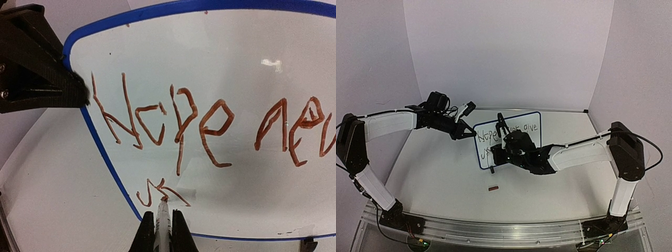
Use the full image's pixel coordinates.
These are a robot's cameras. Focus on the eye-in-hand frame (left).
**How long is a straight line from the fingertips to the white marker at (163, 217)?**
From the end effector fingertips to the white marker at (163, 217) it is 3 millimetres.

